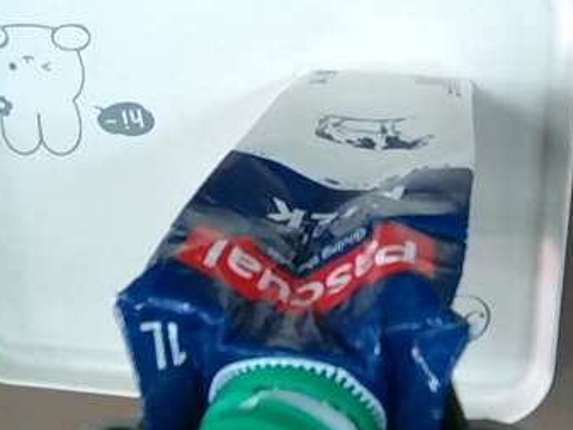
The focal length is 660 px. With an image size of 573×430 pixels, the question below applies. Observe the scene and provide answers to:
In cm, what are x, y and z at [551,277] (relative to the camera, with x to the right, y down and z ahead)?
(11.6, 2.8, 28.1)

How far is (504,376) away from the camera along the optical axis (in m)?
0.30

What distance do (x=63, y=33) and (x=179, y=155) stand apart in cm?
7.5

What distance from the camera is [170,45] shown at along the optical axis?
28.9 centimetres

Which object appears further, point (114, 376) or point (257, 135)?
point (114, 376)

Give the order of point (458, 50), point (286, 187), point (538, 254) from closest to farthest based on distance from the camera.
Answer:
1. point (286, 187)
2. point (458, 50)
3. point (538, 254)

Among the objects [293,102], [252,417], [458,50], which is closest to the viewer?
[252,417]

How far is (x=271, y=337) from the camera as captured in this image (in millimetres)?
104

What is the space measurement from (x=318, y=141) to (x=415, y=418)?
8.7 centimetres

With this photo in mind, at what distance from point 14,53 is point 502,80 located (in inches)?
8.58

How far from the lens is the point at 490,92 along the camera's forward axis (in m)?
0.26

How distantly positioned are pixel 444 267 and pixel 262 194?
0.04m

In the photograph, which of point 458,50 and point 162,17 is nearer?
point 458,50

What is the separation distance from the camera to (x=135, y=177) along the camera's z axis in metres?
0.32

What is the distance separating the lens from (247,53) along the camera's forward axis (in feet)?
0.92

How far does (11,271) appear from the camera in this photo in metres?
0.35

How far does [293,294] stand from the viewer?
0.11 meters

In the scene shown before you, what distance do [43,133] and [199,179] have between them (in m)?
0.08

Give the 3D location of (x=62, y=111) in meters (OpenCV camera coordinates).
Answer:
(-0.102, -0.048, 0.312)

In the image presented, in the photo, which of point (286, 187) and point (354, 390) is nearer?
point (354, 390)

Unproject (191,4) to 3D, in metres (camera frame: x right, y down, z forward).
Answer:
(-0.041, -0.091, 0.281)

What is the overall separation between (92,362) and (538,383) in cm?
21.9

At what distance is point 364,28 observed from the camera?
10.44 inches
